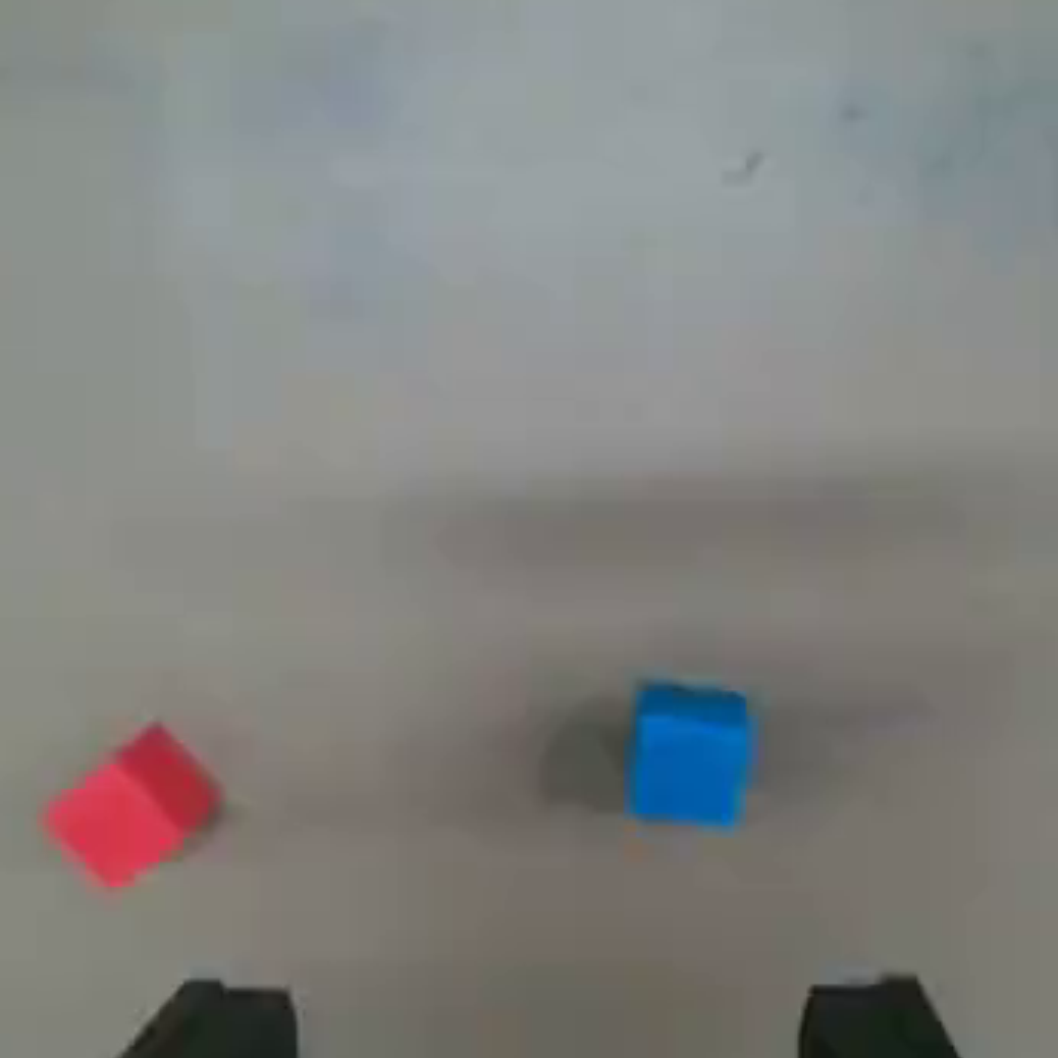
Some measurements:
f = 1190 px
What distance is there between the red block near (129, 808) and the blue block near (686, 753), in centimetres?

17.8 cm

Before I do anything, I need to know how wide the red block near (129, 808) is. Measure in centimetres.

5.1 cm

